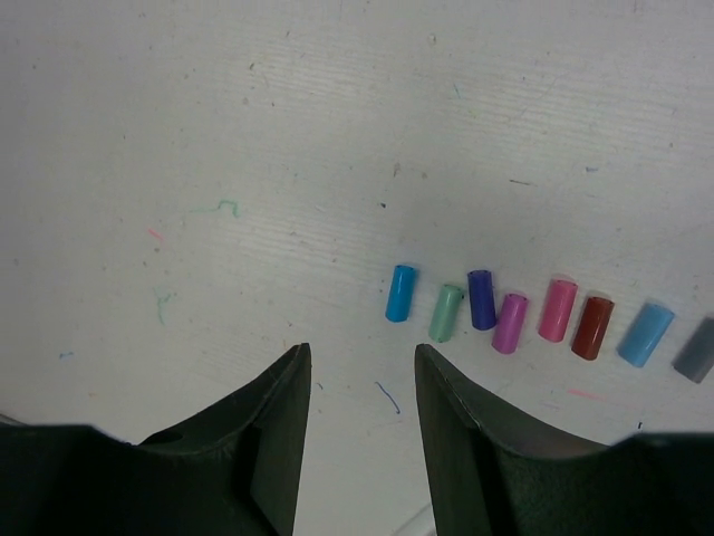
[request] What is the longest measurement of the blue cap at (653, 321)?
(A) 5 centimetres
(B) 3 centimetres
[reply] (B)
[request] depth of the blue cap at (653, 321)
(A) 10 centimetres
(B) 21 centimetres
(C) 4 centimetres
(D) 2 centimetres
[reply] (B)
